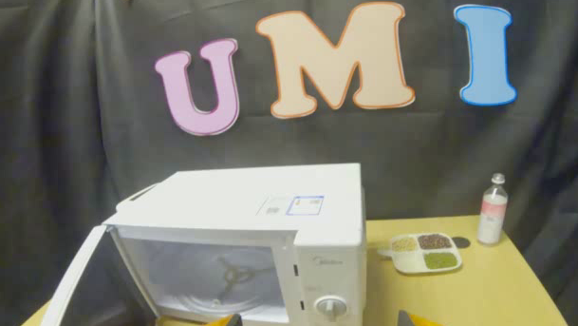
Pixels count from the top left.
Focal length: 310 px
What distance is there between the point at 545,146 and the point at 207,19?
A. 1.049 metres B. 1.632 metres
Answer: A
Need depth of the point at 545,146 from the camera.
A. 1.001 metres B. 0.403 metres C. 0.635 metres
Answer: C
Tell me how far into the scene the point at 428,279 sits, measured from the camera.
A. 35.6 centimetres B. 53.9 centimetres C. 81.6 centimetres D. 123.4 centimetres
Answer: B
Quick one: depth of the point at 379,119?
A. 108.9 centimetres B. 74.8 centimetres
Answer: B
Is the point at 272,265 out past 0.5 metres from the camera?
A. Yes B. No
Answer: A
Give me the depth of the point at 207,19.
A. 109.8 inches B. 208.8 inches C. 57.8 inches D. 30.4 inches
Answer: D
